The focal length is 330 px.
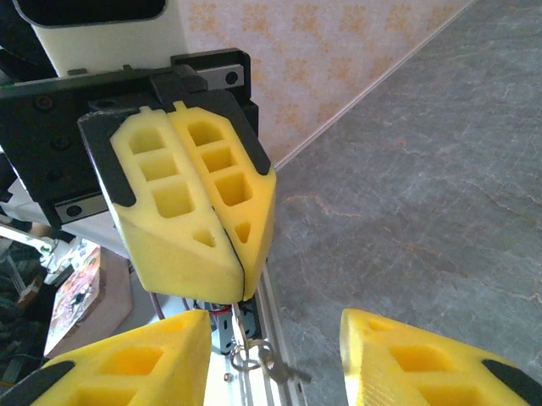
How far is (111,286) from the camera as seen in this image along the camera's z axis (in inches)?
29.58

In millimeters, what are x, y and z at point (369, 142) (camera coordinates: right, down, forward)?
(154, -93, 534)

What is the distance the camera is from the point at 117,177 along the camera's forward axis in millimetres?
93

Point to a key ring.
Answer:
(246,356)

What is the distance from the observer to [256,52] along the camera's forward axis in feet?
2.076

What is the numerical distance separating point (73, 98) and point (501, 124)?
0.442 metres

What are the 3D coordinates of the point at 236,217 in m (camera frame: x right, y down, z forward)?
(-0.011, 0.005, 0.097)

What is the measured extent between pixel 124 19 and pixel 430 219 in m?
0.361

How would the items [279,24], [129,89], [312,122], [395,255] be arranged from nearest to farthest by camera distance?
1. [129,89]
2. [395,255]
3. [279,24]
4. [312,122]

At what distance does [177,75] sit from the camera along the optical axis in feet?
0.406

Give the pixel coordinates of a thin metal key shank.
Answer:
(239, 331)

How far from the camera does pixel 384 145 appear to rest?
50.8 cm

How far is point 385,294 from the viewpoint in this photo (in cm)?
36.4

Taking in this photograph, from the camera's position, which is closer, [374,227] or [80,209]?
[80,209]

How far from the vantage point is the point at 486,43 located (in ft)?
1.603

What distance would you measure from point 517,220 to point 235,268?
337mm

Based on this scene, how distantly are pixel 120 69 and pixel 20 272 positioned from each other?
155.93 inches

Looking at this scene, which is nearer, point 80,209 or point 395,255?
point 80,209

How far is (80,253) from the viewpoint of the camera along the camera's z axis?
0.990m
